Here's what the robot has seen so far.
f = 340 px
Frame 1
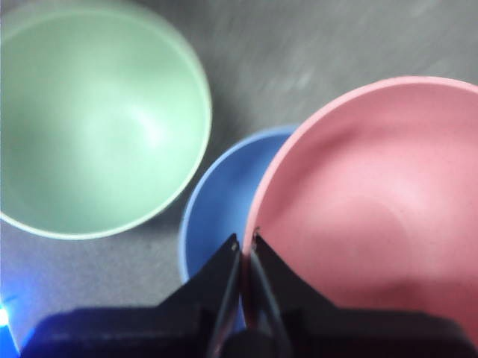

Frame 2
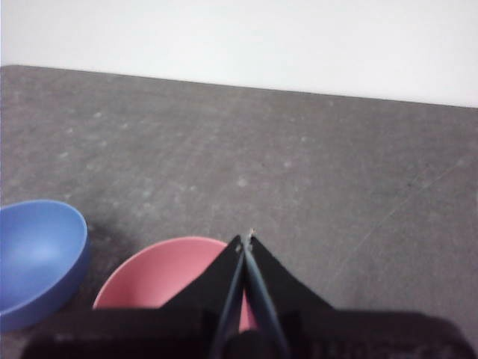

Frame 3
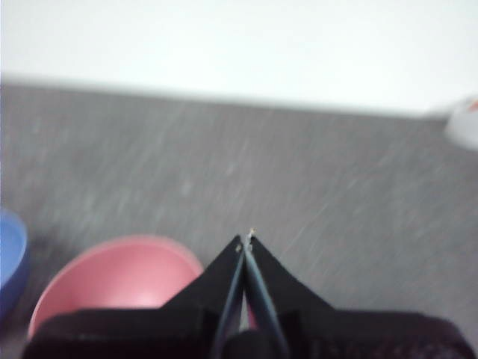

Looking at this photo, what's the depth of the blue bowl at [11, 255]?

About 38.3 cm.

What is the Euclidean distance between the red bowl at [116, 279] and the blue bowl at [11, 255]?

Around 13.1 cm.

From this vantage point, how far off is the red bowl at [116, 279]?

I'd estimate 36.0 cm.

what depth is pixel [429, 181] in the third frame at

Pixel [429, 181] in the third frame sits about 58.9 cm away.

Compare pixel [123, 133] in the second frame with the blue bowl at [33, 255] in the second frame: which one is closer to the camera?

The nearer one is the blue bowl at [33, 255] in the second frame.

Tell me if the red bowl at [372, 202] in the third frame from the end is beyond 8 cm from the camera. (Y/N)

Y

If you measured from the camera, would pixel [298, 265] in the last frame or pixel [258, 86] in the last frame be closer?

Pixel [298, 265] in the last frame, I think.

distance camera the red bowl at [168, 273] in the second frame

That's 35.2 cm.

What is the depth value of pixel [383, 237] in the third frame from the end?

Its depth is about 18.4 cm.

